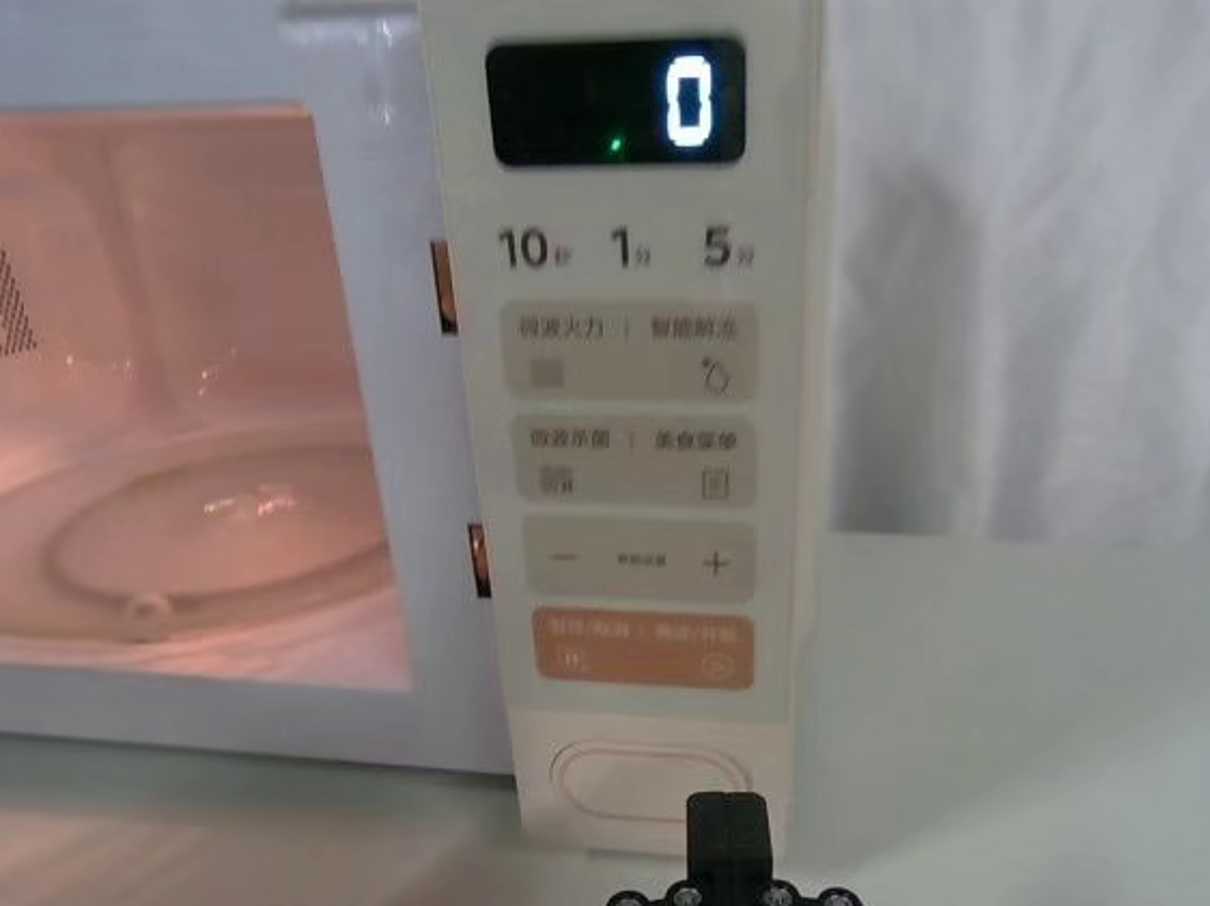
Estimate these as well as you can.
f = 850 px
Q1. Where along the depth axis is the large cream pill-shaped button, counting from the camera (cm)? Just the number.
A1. 24.5

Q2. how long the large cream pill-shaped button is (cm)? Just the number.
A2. 5.7

